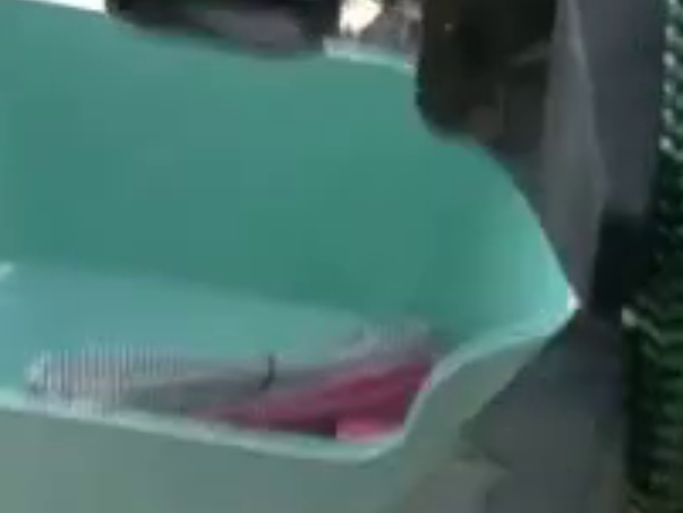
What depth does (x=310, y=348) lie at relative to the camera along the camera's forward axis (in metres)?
0.483

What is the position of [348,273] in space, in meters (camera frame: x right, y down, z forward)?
(0.005, 0.007, 0.492)

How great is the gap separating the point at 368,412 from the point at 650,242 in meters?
0.340

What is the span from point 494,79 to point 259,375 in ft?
0.904

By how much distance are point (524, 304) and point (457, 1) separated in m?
0.293

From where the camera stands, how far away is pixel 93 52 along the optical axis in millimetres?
467

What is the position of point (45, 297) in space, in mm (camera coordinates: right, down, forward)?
(-116, 15, 499)

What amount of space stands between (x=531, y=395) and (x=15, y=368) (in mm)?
404

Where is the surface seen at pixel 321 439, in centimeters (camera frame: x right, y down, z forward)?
(-0.5, 6.8, 43.1)

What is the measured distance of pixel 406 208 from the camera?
0.474m

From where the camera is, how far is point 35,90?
477 millimetres

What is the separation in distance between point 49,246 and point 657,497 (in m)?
0.431

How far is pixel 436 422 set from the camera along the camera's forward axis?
30.7cm

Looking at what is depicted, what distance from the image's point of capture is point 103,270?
20.01 inches

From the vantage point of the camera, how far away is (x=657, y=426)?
102 millimetres

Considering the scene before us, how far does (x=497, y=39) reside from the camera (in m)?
0.173

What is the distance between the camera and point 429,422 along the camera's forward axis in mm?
307
